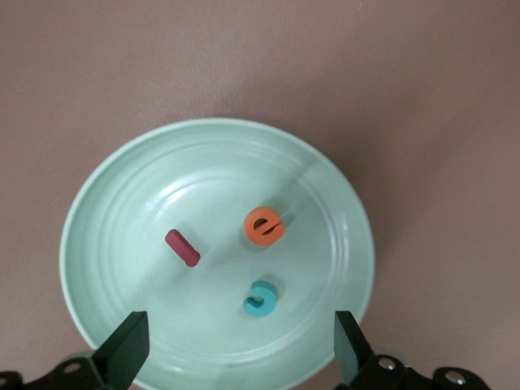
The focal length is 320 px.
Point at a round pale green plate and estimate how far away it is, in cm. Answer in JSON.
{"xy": [192, 176], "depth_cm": 20.1}
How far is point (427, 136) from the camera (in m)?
0.216
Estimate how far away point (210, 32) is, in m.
0.192
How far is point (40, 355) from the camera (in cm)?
22.9
